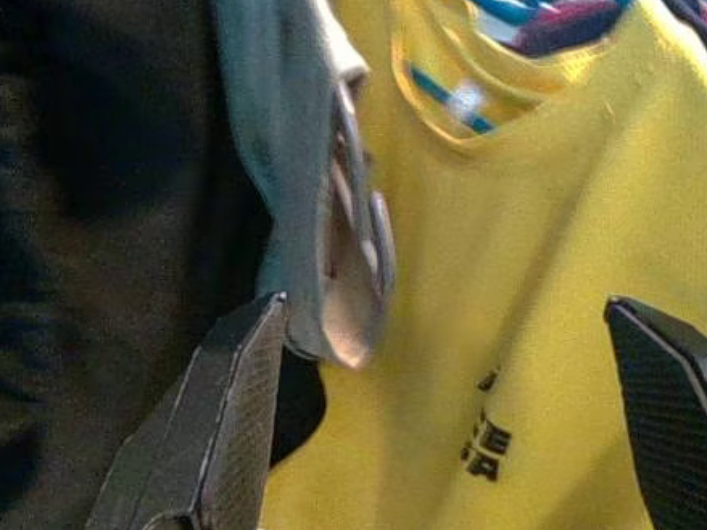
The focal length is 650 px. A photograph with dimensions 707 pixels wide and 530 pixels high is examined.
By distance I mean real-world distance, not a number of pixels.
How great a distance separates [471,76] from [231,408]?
0.218m

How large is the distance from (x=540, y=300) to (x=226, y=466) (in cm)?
17.0

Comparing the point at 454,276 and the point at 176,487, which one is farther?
the point at 454,276

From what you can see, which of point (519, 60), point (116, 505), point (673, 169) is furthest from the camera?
point (519, 60)

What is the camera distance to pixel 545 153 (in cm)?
22.6

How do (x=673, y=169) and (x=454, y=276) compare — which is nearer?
(x=673, y=169)

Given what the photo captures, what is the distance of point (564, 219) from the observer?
0.224 m

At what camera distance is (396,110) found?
281mm

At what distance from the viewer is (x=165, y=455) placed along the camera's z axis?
7.7 centimetres

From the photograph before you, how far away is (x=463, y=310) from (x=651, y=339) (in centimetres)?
18.2

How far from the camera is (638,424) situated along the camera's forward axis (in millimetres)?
102

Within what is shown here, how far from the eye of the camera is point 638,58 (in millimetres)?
186

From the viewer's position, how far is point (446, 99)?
0.899ft

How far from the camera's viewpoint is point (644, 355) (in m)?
0.098

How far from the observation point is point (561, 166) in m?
0.223

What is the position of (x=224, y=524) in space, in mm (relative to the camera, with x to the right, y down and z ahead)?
(-15, 30, 77)

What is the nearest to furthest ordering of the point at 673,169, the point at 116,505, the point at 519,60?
the point at 116,505
the point at 673,169
the point at 519,60

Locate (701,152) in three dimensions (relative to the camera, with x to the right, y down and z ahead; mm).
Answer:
(95, -31, 171)

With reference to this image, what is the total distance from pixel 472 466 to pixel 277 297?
0.611ft

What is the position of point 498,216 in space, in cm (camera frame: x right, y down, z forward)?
(5.7, -1.9, 25.2)

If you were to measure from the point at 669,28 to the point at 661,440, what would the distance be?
0.443ft

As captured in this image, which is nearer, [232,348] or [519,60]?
[232,348]

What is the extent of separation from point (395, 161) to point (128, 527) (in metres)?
0.236
